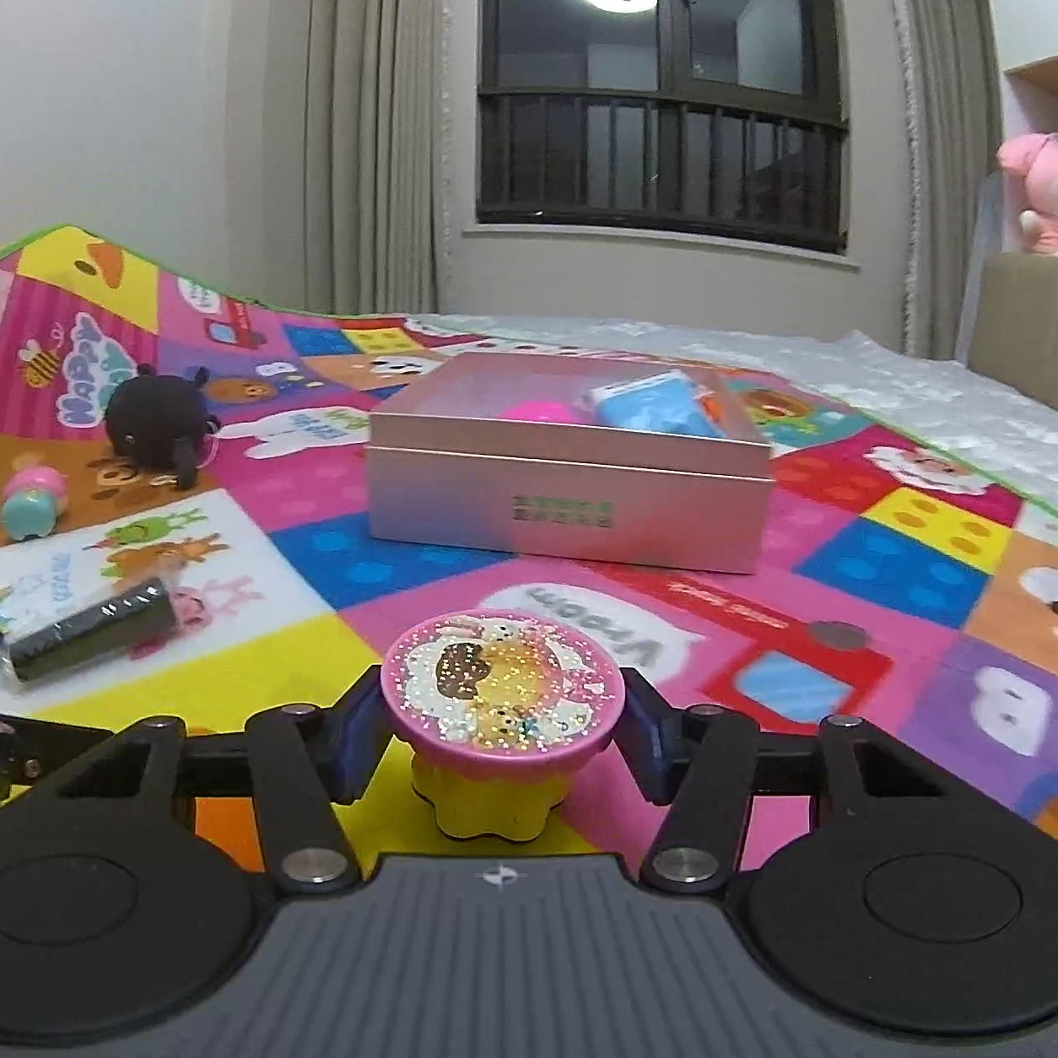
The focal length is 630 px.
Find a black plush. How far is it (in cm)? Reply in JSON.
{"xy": [160, 419], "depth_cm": 41.2}
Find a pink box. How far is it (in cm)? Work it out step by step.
Position in the image: (465, 477)
Edges: (371, 437), (771, 473)
Apparent size = √((771 − 371)² + (473 − 437)²) = 402 px
True size ≈ 19.5 cm
Distance = focal length × true size / apparent size = 630 × 19.5 / 402 = 30.6 cm
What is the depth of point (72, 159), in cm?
89.4
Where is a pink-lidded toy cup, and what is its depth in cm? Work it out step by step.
Position in the image: (502, 701)
Edges: (394, 725), (614, 725)
Apparent size = 614 − 394 = 220 px
True size ≈ 4.1 cm
Distance = focal length × true size / apparent size = 630 × 4.1 / 220 = 11.7 cm
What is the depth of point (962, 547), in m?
0.314
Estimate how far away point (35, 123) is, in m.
0.764
